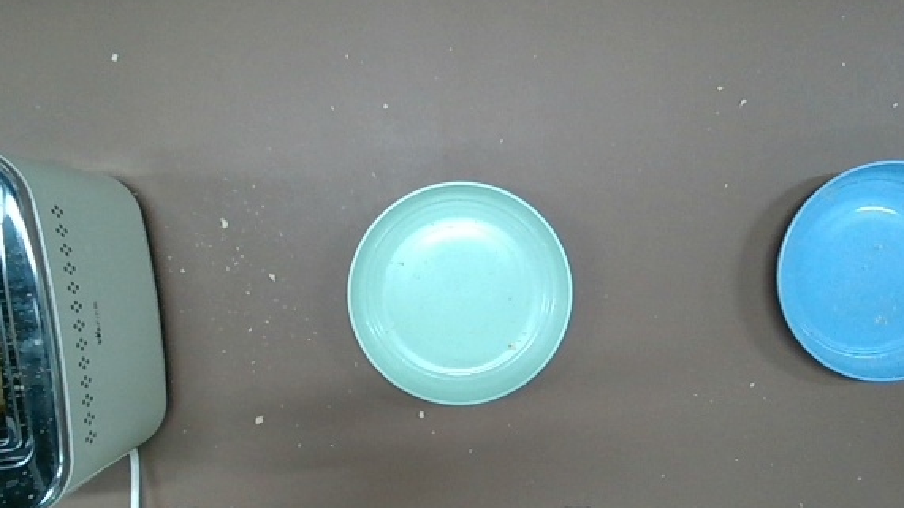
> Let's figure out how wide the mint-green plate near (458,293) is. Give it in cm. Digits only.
19.9
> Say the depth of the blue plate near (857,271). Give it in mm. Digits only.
558
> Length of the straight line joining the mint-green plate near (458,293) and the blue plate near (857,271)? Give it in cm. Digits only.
36.7
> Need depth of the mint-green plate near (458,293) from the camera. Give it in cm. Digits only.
56.0
